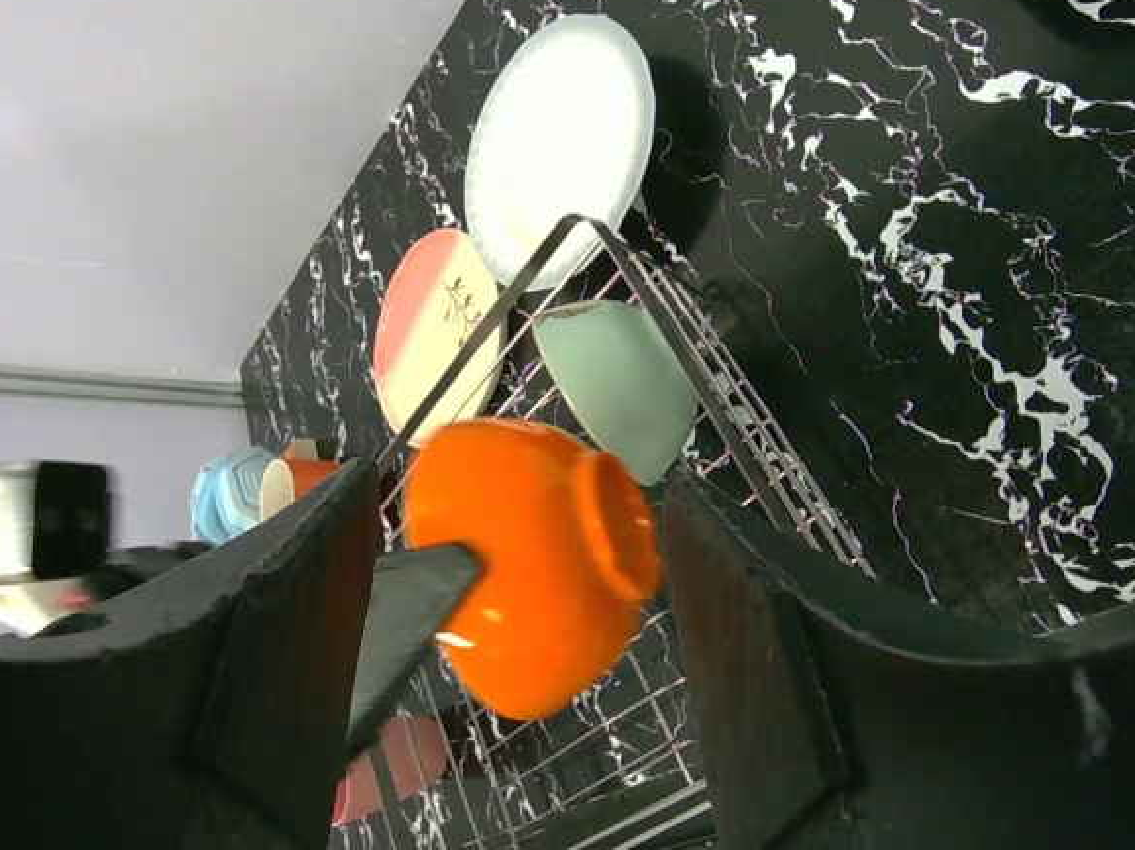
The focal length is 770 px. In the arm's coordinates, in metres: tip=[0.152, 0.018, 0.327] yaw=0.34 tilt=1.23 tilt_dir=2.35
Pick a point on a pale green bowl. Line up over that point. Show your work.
Pale green bowl: at (625, 387)
Spot straight below the gripper: (1064, 490)
Error right in the image: about -0.158 m
Error up in the image: about 0.056 m
Image right, in the arm's axes = (cos(yaw), sin(yaw)) = (cos(0.34), sin(0.34)) = (0.943, 0.333)
Image up, in the arm's axes = (-sin(yaw), cos(yaw)) = (-0.333, 0.943)
Move = error right * image right + error up * image up = -0.158 * (0.943, 0.333) + 0.056 * (-0.333, 0.943) = (-0.168, 0.000) m
Target = tip + move = (0.152, 0.018) + (-0.168, 0.000) = (-0.016, 0.018) m
Distance to move = sqrt((-0.168)^2 + 0.000^2) = 0.168 m
Lined up before moving (within 0.02 m)? 0.168 >= 0.02, so no
